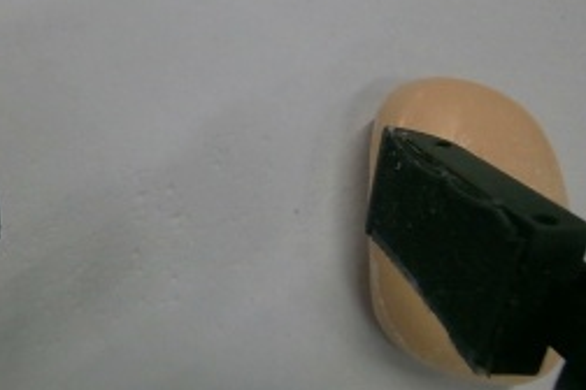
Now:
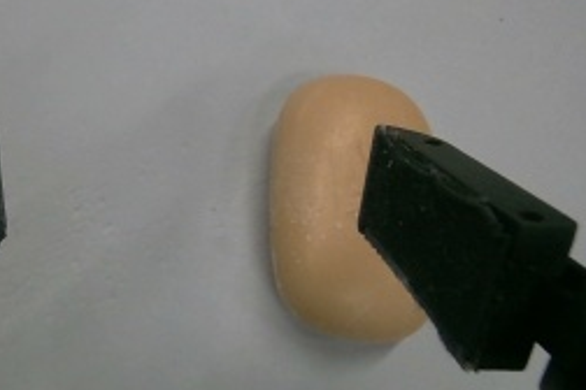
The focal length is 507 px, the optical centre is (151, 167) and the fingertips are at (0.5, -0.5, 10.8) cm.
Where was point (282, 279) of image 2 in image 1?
[384, 296]
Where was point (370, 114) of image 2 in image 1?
[476, 121]
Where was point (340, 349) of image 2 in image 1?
[451, 388]
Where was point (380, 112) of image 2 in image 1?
[486, 120]
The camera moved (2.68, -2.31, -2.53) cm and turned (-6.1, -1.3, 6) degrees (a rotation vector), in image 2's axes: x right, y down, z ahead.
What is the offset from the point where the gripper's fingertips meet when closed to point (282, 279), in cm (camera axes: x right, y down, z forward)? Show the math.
In image 1: (384, 296)
Lens distortion: small
Without the rotation = (384, 296) rotated by (6.1, 1.3, -6) degrees = (403, 216)
Disparity in x = 403 - 282 = 121 px
Pixels from centre = 403 - 151 = 252 px
Depth = (focal length · move right - pixels from centre · move ahead) / disparity = (507 · 2.68 - 252 · (-2.53)) / 121 = (1358.76 - (-637.56)) / 121 = 1996.32 / 121 = 16.5 cm
Right of the camera = (x - centre x) · depth / focal length = (282 - 151) · 16.5 / 507 = 4.3 cm
Down from the camera = (y - centre y) · depth / focal length = (279 - 167) · 16.5 / 507 = 3.6 cm
Offset = (right, down, depth) - fingertips = (4.3, 3.6, 16.5) - (0.5, -0.5, 10.8) = (3.8, 4.1, 5.7) cm
Between the fingers? no
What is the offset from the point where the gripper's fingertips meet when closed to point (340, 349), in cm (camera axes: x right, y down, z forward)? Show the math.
In image 1: (451, 388)
Lens distortion: small
Without the rotation = (451, 388) rotated by (6.1, 1.3, -6) degrees = (474, 297)
Disparity in x = 474 - 340 = 134 px
Pixels from centre = 474 - 151 = 323 px
Depth = (focal length · move right - pixels from centre · move ahead) / disparity = (507 · 2.68 - 323 · (-2.53)) / 134 = (1358.76 - (-817.19)) / 134 = 2175.95 / 134 = 16.2 cm
Right of the camera = (x - centre x) · depth / focal length = (340 - 151) · 16.2 / 507 = 6.0 cm
Down from the camera = (y - centre y) · depth / focal length = (349 - 167) · 16.2 / 507 = 5.8 cm
Offset = (right, down, depth) - fingertips = (6.0, 5.8, 16.2) - (0.5, -0.5, 10.8) = (5.5, 6.3, 5.4) cm
Between the fingers? no
